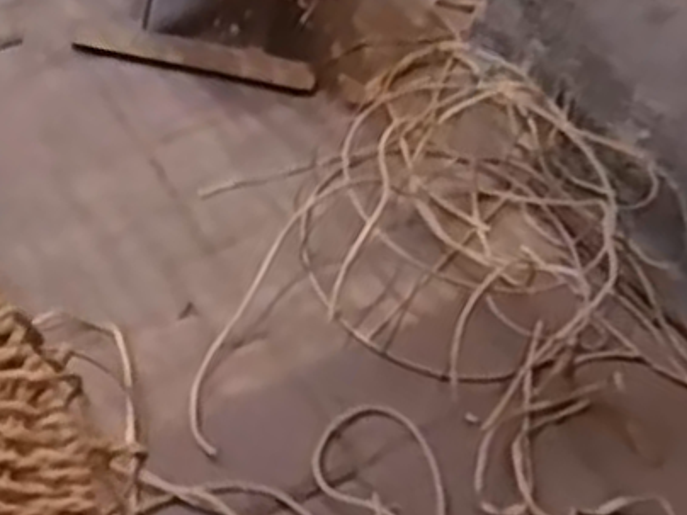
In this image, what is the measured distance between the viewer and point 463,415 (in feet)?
3.731

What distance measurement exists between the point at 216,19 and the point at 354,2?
19.2cm

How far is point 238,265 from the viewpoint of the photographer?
3.846ft

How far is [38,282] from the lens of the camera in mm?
1099

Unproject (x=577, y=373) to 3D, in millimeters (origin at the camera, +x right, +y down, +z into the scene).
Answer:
(218, 107, 1198)

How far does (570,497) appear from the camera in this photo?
3.731 ft

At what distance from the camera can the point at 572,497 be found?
3.733 feet

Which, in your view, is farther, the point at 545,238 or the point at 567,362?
the point at 545,238

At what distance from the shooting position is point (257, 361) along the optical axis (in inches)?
44.35

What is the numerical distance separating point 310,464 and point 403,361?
154 mm

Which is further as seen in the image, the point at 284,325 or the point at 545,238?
the point at 545,238

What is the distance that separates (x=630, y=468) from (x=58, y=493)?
2.741ft

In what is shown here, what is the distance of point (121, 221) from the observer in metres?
1.192

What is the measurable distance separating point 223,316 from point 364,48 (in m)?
0.480

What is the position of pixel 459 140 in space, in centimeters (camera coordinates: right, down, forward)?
(13.3, -14.1, 141.4)

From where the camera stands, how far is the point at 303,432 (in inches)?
42.66

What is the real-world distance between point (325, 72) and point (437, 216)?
0.222 m

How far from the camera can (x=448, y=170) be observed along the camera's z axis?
1327mm

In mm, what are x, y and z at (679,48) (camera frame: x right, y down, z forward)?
(327, -211, 1215)

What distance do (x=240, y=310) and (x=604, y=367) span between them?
0.352m
